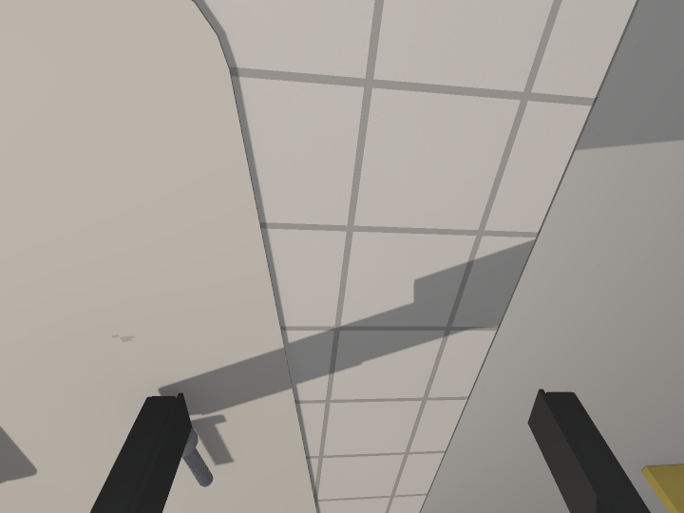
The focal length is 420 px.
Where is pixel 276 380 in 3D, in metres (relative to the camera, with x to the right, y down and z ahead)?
(-0.016, 0.031, 0.103)

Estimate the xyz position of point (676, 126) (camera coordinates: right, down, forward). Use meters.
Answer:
(0.696, -0.270, 0.868)

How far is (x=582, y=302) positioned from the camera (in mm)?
1138

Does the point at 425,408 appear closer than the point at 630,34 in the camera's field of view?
Yes

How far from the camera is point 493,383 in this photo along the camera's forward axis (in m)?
1.304

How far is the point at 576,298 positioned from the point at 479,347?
3.896 ft

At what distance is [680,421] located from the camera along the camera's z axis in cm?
155.0

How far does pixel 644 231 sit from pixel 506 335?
16.83 inches

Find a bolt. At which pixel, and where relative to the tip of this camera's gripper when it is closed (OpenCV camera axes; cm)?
[197, 461], offset (-4.3, 1.7, 0.7)

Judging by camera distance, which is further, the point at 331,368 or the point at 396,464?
the point at 396,464

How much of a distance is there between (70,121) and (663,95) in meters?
1.063

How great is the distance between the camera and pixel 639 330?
1.228 m

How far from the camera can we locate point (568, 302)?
3.716 ft

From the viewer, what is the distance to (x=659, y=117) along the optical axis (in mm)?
852

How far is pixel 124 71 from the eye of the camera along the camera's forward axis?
6.1 cm

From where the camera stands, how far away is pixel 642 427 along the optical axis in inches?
61.04

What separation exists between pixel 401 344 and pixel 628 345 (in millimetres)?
1462

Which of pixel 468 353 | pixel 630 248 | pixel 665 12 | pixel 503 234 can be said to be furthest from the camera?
pixel 630 248
